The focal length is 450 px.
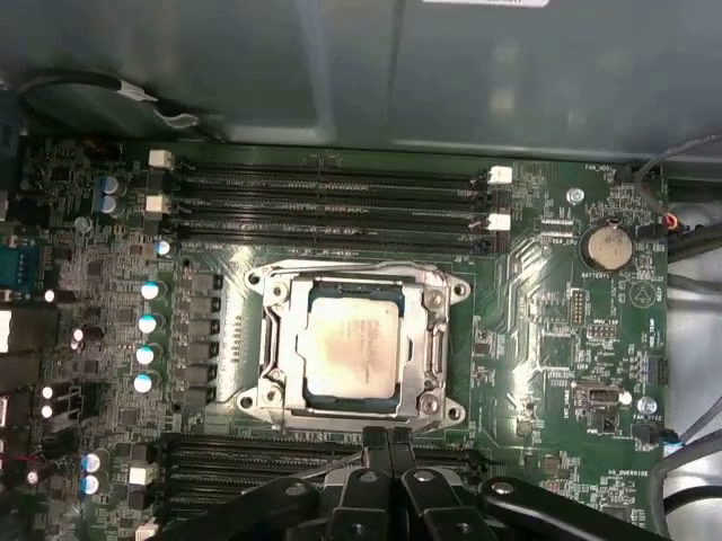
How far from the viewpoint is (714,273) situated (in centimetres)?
22.1

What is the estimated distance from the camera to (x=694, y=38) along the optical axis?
0.115 metres

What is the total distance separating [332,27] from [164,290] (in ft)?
0.452

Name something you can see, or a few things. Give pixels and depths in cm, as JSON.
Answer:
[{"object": "round coin battery", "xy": [607, 244], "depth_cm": 20.0}, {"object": "silvery cpu cover", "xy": [420, 338], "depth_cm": 19.6}]

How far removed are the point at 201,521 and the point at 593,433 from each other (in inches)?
7.05

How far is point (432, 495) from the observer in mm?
104

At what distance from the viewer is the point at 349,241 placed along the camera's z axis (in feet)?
0.672

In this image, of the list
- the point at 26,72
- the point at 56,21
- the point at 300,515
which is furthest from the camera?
the point at 26,72

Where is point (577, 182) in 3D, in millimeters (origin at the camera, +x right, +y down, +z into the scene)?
(102, -44, 207)

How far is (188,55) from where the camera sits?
5.61 inches

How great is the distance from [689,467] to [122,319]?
0.277m

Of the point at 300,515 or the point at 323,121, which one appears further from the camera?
the point at 323,121

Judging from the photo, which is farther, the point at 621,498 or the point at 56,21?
the point at 621,498

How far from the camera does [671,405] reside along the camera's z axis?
0.215m

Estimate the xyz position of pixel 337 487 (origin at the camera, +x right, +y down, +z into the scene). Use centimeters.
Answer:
(-0.5, 5.3, 11.2)

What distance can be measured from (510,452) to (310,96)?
0.568ft

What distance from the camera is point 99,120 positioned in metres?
0.190

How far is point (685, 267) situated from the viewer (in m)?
0.221
